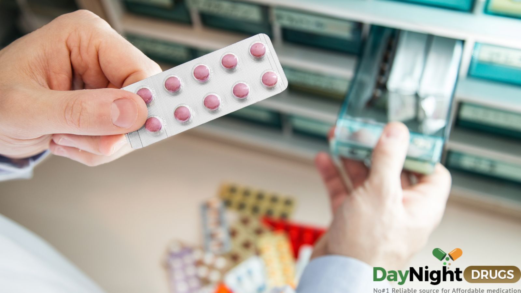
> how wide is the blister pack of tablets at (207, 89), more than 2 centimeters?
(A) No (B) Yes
(B) Yes
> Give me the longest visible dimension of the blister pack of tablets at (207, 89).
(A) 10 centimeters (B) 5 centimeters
(A) 10 centimeters
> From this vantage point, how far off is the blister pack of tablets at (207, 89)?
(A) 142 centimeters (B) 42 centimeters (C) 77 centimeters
(B) 42 centimeters
